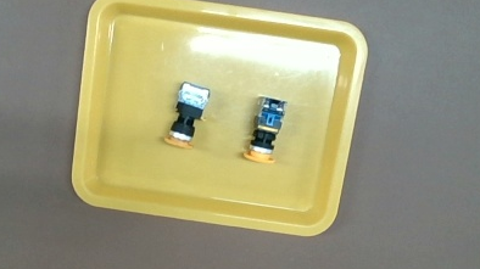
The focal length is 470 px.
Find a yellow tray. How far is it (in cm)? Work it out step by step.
Position in the image: (110, 99)
Edges: (79, 94), (352, 133)
Size in pixels = sqrt((352 - 79)^2 + (133 - 94)^2) = 276 px
True size ≈ 33.4 cm
Depth = focal length * true size / size in pixels = 470 * 33.4 / 276 = 56.9 cm
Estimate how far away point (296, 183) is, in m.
0.606
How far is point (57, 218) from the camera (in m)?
0.623
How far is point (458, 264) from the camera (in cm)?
61.0
